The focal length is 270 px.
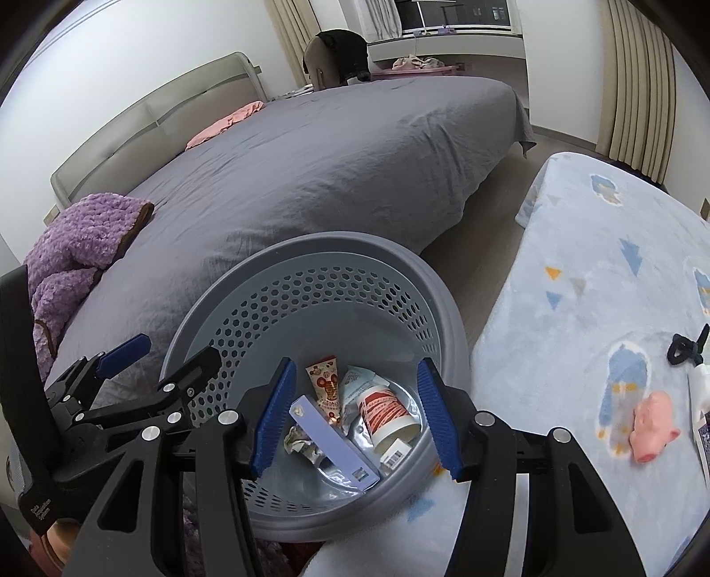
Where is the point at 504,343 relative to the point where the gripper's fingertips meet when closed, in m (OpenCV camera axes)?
(0.100, -0.009, 0.036)

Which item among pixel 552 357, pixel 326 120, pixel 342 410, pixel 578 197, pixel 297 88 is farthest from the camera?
pixel 297 88

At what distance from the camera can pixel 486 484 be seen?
5.0 centimetres

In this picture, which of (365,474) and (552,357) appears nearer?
(552,357)

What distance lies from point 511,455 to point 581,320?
0.533 ft

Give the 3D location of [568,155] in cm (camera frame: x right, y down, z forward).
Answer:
(35.3, -24.6, 30.0)

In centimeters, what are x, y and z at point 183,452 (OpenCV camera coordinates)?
(-5.3, 4.6, 6.2)

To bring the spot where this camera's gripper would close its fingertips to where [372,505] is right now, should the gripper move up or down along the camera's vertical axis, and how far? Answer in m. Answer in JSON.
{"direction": "down", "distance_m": 0.065}

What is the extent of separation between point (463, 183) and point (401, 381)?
0.515m

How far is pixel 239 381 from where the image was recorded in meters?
0.296

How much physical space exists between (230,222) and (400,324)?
0.263m

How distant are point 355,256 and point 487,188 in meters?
1.084

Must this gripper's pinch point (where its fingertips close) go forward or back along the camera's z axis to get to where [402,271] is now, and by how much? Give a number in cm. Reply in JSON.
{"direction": "forward", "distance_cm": 8.9}

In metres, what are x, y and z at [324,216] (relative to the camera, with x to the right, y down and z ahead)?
(-0.046, -0.124, 0.378)

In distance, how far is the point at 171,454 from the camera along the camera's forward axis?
0.061 metres

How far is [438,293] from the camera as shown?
179 millimetres

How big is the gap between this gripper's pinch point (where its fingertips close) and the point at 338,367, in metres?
0.276

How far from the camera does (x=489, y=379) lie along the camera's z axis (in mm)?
154

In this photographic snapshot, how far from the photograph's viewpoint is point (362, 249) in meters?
0.244

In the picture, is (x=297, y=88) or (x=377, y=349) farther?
(x=297, y=88)

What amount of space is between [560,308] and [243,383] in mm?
335

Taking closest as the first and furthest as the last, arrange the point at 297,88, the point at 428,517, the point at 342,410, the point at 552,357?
the point at 428,517, the point at 552,357, the point at 342,410, the point at 297,88

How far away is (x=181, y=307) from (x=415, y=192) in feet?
1.456

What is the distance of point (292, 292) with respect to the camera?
0.308 m

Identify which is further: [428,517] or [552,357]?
[552,357]

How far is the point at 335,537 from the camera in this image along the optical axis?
4.18 inches

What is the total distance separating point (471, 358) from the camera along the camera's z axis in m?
0.167
